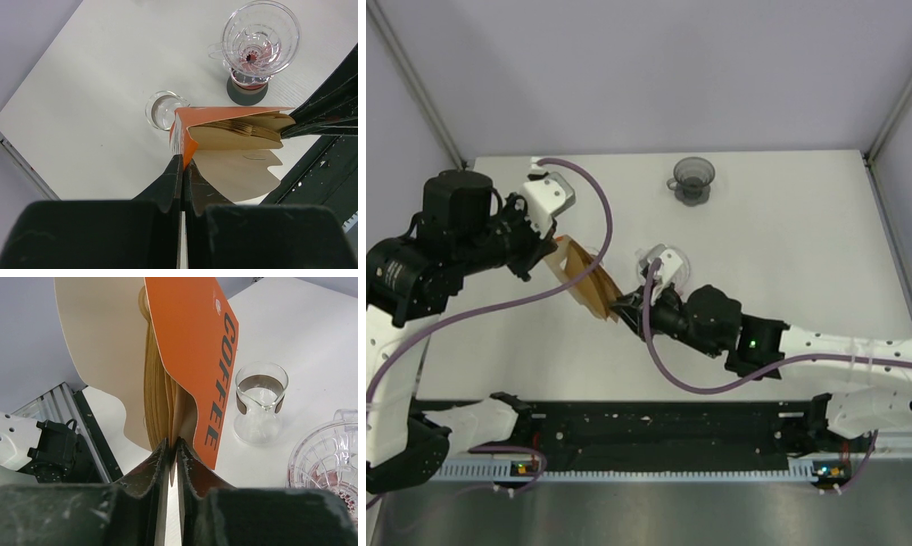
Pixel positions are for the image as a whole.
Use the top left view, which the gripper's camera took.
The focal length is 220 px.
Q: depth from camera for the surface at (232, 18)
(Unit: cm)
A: Its depth is about 30.2 cm.
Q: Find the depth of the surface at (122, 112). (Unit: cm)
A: 56.5 cm.
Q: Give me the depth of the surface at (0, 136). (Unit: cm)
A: Somewhere near 66.4 cm.
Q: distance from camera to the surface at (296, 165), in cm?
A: I'd say 47.2 cm.
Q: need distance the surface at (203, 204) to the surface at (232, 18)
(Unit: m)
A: They're about 0.301 m apart.
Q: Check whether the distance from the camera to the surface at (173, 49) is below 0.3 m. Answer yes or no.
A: No
